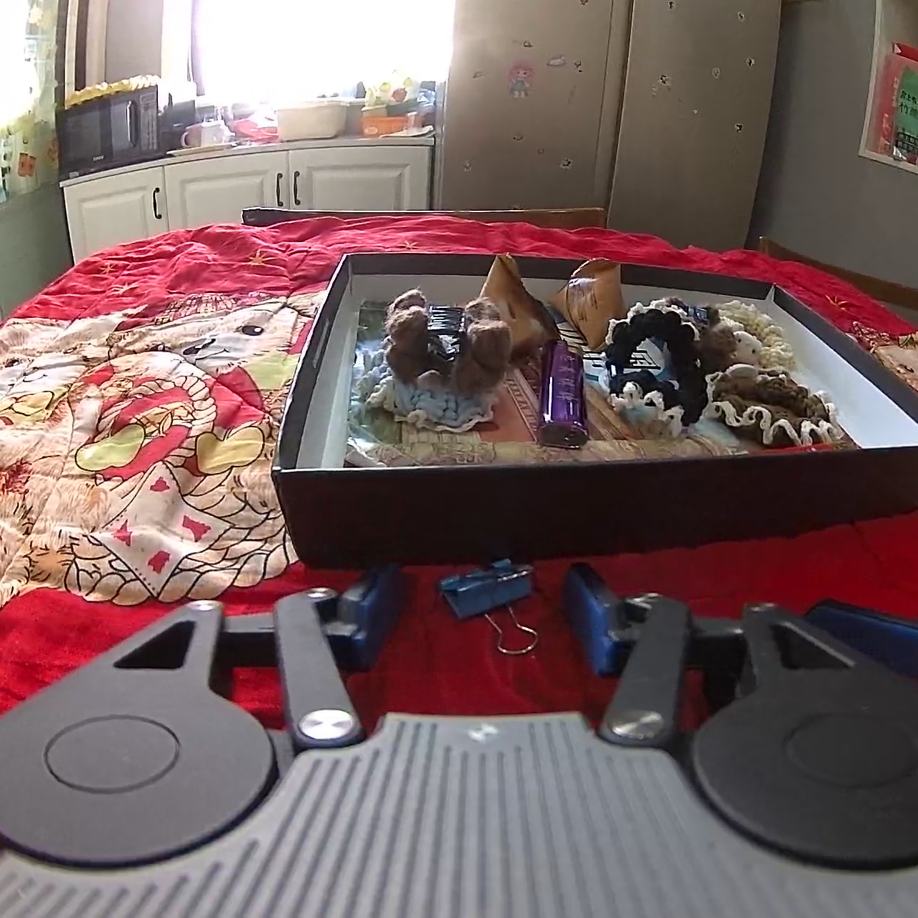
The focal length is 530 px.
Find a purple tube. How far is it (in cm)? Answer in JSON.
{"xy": [562, 403], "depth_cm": 22.6}
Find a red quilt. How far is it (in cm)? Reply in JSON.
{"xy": [98, 417], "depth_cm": 22.2}
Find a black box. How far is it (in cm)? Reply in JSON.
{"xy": [620, 506], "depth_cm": 16.7}
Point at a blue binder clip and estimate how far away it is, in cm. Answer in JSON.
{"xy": [484, 591], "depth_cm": 15.8}
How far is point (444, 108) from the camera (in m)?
1.114
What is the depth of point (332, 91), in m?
1.588
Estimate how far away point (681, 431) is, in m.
0.238
